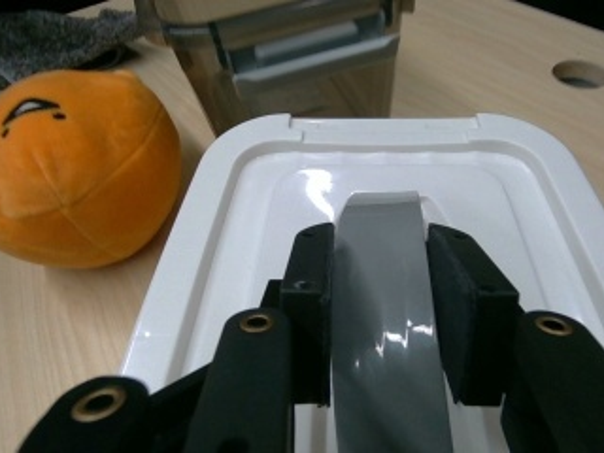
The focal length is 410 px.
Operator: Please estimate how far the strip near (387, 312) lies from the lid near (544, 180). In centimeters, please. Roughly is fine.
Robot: 13 centimeters
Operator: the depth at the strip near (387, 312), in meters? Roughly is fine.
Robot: 0.08 meters
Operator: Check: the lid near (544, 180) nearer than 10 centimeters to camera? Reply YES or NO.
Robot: NO
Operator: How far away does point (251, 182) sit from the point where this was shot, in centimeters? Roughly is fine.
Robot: 19 centimeters
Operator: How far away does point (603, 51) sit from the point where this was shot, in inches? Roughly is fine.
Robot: 15 inches
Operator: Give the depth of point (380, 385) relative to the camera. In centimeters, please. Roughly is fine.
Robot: 8 centimeters
